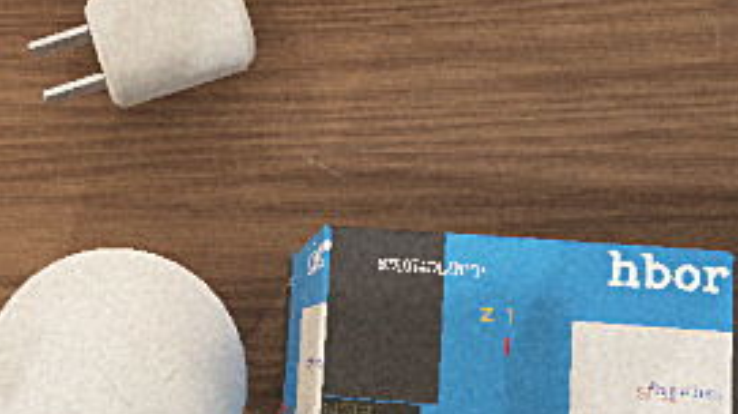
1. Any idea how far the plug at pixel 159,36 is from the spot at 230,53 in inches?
About 0.7 inches
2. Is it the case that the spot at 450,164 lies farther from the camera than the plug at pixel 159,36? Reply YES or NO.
YES
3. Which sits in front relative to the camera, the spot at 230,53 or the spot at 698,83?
The spot at 230,53
